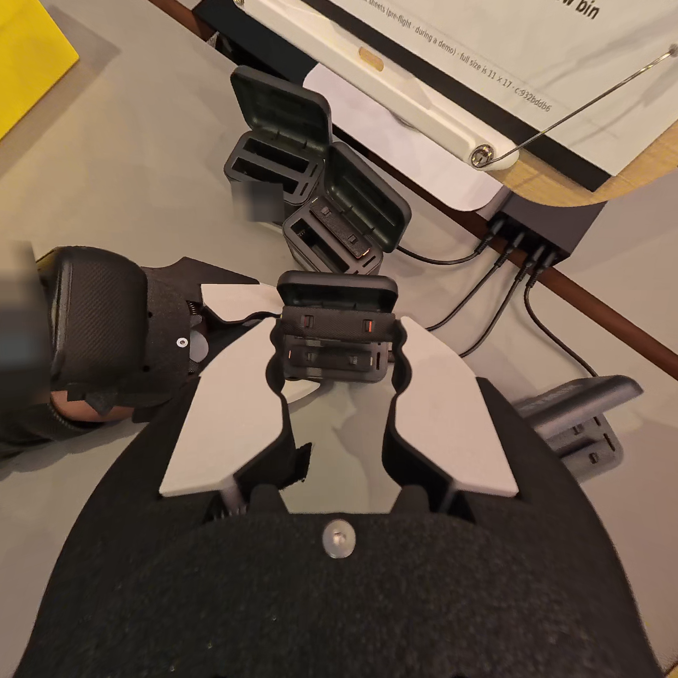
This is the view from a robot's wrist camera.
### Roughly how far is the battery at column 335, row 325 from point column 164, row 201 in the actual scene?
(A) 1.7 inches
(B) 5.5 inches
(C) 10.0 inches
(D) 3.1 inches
C

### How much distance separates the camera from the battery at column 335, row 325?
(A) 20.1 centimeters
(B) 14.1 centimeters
B

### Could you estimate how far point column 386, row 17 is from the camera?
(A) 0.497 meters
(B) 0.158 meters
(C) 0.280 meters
B

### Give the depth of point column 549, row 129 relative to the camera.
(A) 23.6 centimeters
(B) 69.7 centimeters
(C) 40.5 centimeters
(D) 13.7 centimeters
D

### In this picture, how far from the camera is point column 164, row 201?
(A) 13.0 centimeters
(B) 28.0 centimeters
B

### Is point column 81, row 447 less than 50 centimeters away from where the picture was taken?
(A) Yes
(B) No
A

